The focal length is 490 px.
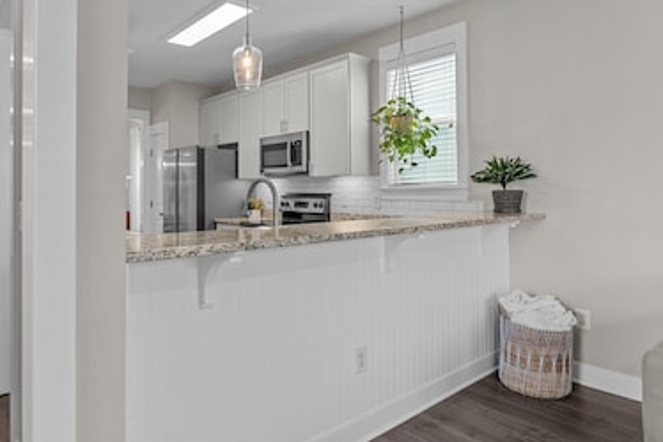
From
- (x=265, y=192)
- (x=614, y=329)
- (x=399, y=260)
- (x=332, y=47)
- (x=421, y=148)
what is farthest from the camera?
(x=265, y=192)

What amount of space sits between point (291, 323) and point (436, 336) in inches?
43.7

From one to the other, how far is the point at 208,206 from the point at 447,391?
308 centimetres

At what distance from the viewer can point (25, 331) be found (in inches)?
49.4

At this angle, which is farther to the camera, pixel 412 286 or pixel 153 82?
pixel 153 82

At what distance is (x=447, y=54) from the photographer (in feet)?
12.0

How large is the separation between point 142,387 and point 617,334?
103 inches

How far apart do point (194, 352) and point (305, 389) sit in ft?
1.94

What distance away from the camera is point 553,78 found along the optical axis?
123 inches

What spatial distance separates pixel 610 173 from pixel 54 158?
2874 mm

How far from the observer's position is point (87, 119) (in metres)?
1.25

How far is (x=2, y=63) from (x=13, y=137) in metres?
0.80

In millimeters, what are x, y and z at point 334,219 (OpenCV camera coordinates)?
(2, -24, 4554)

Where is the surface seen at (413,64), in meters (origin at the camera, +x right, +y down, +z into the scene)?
(0.62, -1.21, 3.86)

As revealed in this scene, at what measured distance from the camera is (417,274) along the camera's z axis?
2.68 metres

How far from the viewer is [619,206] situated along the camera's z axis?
9.66 ft

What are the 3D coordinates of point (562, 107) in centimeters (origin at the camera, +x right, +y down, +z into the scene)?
(137, -69, 310)

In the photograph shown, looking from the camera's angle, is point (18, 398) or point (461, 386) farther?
point (461, 386)

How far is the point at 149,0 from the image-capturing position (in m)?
3.27

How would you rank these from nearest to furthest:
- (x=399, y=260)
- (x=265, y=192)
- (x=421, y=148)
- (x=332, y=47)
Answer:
1. (x=399, y=260)
2. (x=421, y=148)
3. (x=332, y=47)
4. (x=265, y=192)

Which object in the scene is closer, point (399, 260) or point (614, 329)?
point (399, 260)

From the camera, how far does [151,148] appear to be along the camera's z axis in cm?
596

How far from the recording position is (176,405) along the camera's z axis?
66.0 inches
